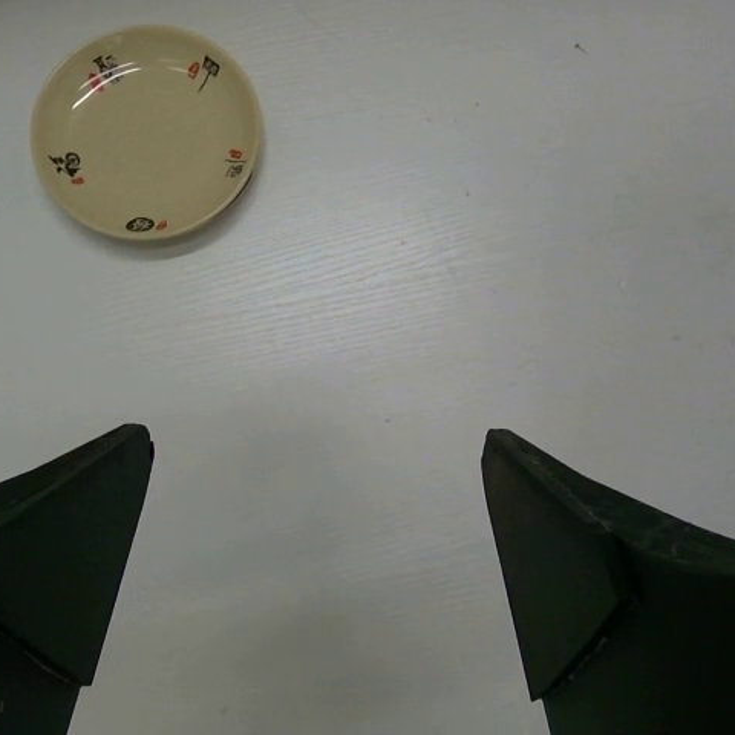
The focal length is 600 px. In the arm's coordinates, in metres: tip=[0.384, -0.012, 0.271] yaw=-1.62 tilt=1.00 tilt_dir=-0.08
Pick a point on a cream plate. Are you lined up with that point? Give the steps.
Cream plate: at (147, 121)
Where the gripper would land if lowered vertically: (308, 441)
Gap right in the image ≈ -0.113 m
Gap up in the image ≈ 0.221 m
Image right, in the arm's axes = (cos(yaw), sin(yaw)) = (cos(-1.62), sin(-1.62)) = (-0.049, -0.999)
Image up, in the arm's axes = (-sin(yaw), cos(yaw)) = (0.999, -0.049)
Move = gap right × image right + gap up × image up = -0.113 × (-0.049, -0.999) + 0.221 × (0.999, -0.049) = (0.226, 0.102) m
New position = tip + move = (0.384, -0.012) + (0.226, 0.102) = (0.610, 0.090) m
Distance to move = √(0.226² + 0.102²) = 0.248 m
Lined up (within 0.02 m)? 0.248 ≥ 0.02, so no
